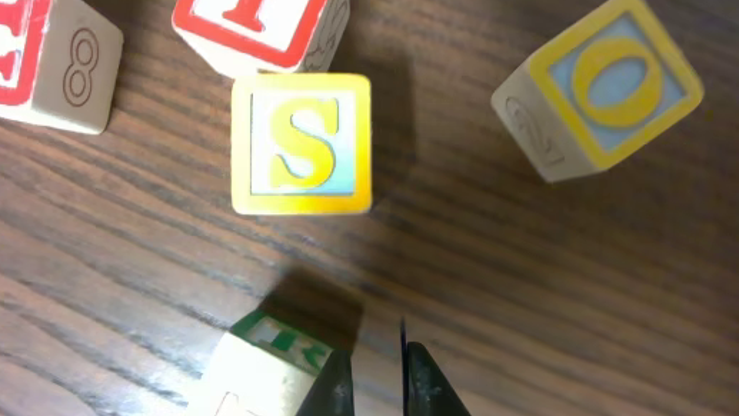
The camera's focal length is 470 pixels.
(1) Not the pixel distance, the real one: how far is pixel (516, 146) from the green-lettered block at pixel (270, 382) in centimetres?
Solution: 8.9
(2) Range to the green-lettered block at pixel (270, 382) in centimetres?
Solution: 10.0
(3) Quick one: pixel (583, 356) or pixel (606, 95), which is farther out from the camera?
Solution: pixel (583, 356)
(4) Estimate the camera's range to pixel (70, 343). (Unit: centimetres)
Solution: 12.8
